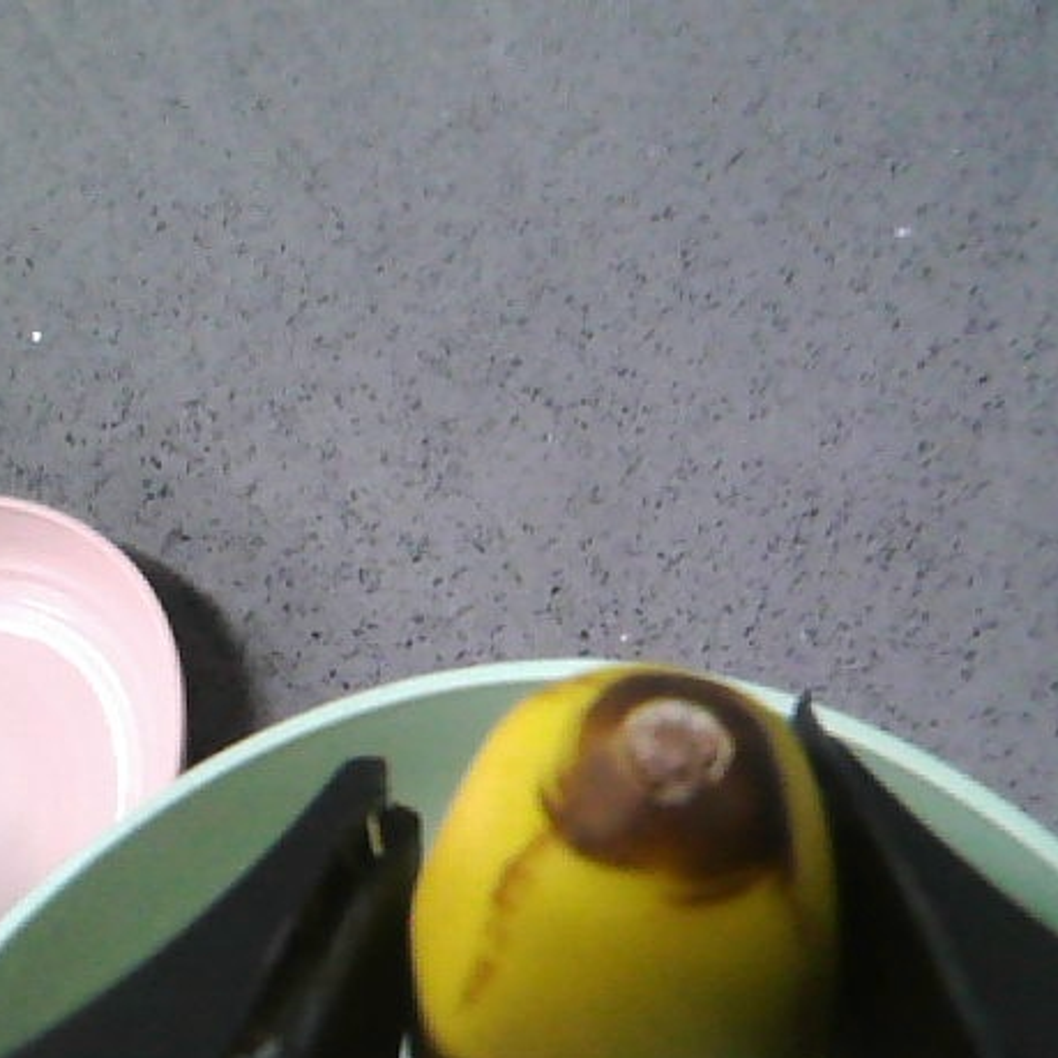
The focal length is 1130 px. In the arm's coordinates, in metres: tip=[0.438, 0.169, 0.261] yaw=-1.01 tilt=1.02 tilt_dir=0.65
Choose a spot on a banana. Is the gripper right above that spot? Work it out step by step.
Banana: at (616, 992)
Where the gripper would land: (603, 838)
Gap right in the picture ~ 0.005 m
Gap up in the picture ~ -0.023 m
Picture right, in the arm's axes = (cos(yaw), sin(yaw)) = (cos(-1.01), sin(-1.01)) = (0.532, -0.847)
Picture up, in the arm's axes = (-sin(yaw), cos(yaw)) = (0.847, 0.532)
Move = gap right * picture right + gap up * picture up = 0.005 * (0.532, -0.847) + (-0.023) * (0.847, 0.532) = (-0.017, -0.016) m
New position = tip + move = (0.438, 0.169) + (-0.017, -0.016) = (0.421, 0.153) m
Length of the move = sqrt((-0.017)**2 + (-0.016)**2) = 0.023 m
Lined up (within 0.02 m)? 0.023 >= 0.02, so no
